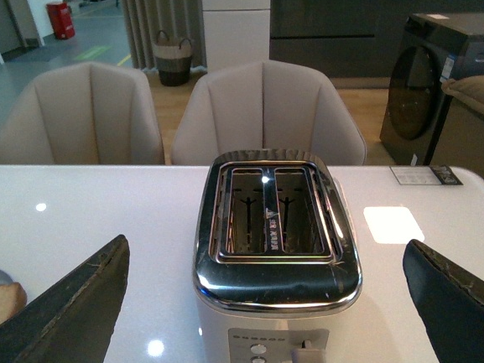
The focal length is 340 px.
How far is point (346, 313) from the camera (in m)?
0.268
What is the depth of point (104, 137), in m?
0.974
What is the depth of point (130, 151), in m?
0.952
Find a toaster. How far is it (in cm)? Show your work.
Location: (277, 258)
Edges: (193, 260), (358, 260)
Apparent span = 358 - 193 = 165 px
True span ≈ 14.6 cm
Depth = focal length · true span / apparent span = 340 · 14.6 / 165 = 30.1 cm
